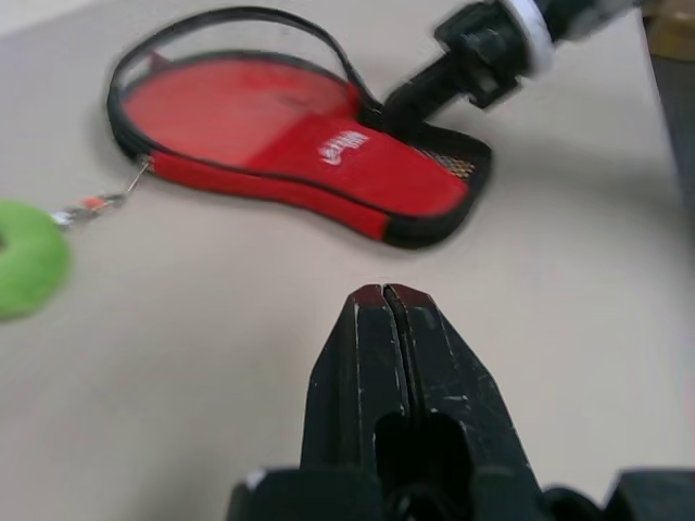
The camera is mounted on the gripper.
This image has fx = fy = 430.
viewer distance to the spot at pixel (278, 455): 0.159 metres
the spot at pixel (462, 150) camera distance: 0.285 metres
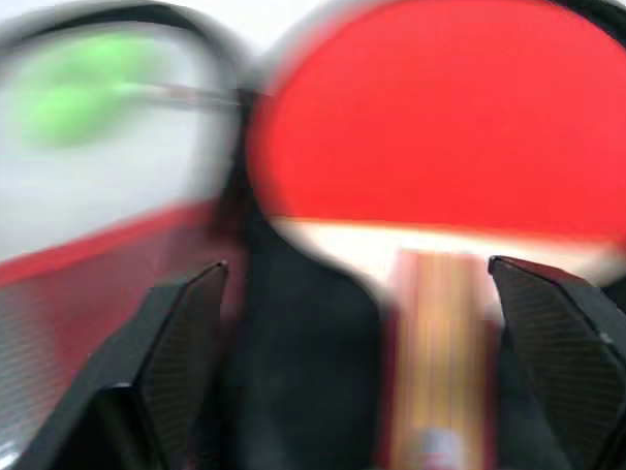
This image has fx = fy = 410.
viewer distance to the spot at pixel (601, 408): 0.064 metres
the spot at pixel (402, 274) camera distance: 0.152 metres
